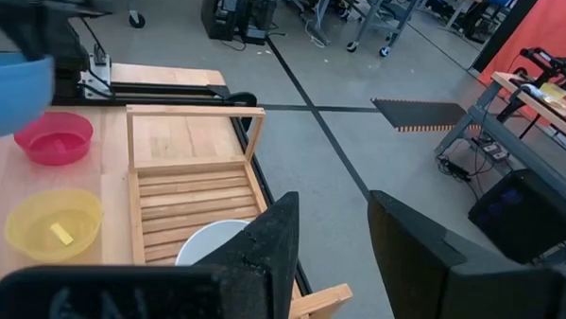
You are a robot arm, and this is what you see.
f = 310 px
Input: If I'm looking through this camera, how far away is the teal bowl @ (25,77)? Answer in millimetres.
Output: 297 millimetres.
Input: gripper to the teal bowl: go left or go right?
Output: Left.
